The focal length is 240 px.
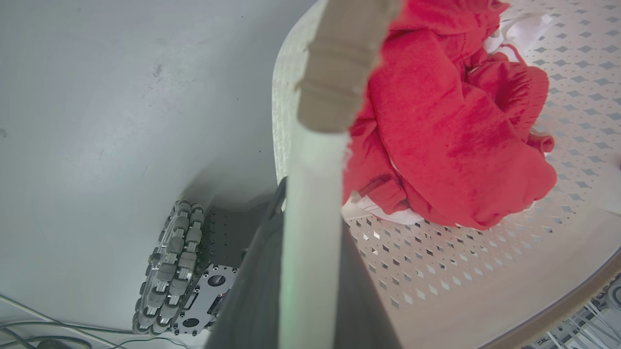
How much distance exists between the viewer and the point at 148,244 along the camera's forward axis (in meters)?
0.23

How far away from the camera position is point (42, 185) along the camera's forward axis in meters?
0.18

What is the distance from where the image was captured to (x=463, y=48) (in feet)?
0.59

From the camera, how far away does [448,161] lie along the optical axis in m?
0.19

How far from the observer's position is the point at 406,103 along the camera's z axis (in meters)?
0.17

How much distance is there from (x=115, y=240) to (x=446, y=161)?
309 millimetres

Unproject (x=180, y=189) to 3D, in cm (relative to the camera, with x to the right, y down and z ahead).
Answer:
(-12.0, 2.1, 22.3)

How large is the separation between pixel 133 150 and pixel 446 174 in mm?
268

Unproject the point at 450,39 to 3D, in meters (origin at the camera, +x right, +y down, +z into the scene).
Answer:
(0.106, -0.096, 0.173)

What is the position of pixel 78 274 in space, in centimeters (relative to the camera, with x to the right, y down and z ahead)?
(-25.1, 11.8, 24.7)

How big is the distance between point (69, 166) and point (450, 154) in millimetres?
321

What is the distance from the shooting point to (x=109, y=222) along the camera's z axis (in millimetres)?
219

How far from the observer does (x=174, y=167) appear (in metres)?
0.22

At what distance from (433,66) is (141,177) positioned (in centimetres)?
25.8

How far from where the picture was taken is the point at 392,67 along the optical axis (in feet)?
0.54

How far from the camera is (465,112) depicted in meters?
0.18
